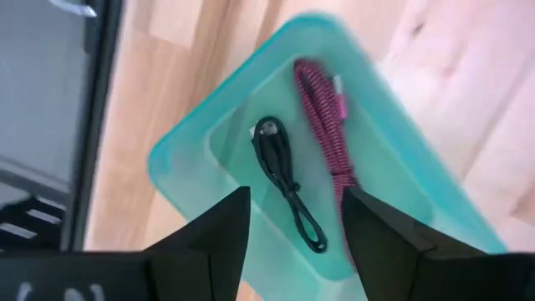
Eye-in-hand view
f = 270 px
Which side of the fingers is the green tray located at (192, 143) on, and how far over? Answer in a sentence. Answer: The TCP must translate sideways to align with the green tray located at (192, 143), by 0.072 metres to the left.
In the direction the gripper is pointing, how far off is the green tray located at (192, 143)? Answer in a sentence. Answer: The along-axis distance from the fingertips to the green tray located at (192, 143) works out to 0.104 metres.
